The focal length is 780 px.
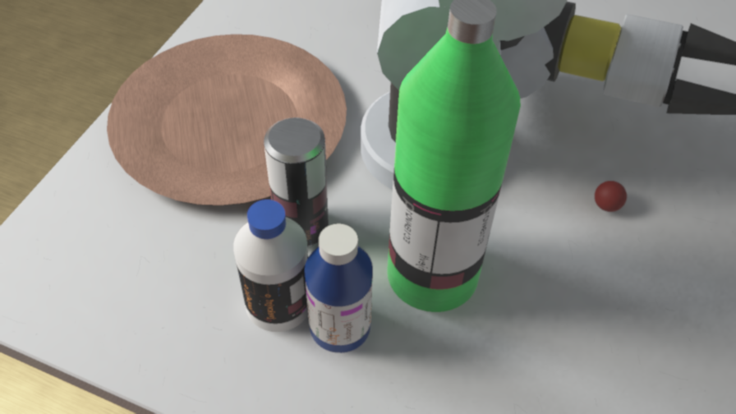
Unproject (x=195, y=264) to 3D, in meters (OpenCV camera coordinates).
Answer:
(-0.166, 0.056, 0.746)

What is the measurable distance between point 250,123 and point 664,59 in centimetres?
43.3

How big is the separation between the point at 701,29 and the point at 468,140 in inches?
15.05

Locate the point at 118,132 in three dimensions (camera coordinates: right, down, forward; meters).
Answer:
(-0.266, -0.079, 0.828)

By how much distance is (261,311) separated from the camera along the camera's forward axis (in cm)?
67.8

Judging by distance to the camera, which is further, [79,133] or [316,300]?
[79,133]

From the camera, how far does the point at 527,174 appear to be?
824 millimetres

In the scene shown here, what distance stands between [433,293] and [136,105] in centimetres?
40.2

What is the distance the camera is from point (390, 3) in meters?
0.662

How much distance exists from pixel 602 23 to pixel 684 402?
36.7 cm

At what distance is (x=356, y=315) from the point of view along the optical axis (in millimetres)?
647

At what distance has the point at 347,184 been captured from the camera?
811 millimetres

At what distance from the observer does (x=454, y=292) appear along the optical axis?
27.44 inches

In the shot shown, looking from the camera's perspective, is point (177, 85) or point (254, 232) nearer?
point (254, 232)

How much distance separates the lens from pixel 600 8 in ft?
3.271

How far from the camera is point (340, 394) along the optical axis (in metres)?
0.668

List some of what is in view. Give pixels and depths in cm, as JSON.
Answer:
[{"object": "can", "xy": [299, 173], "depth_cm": 66.9}, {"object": "bottle", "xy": [272, 267], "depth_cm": 62.7}, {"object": "ball", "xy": [610, 195], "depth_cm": 77.2}]
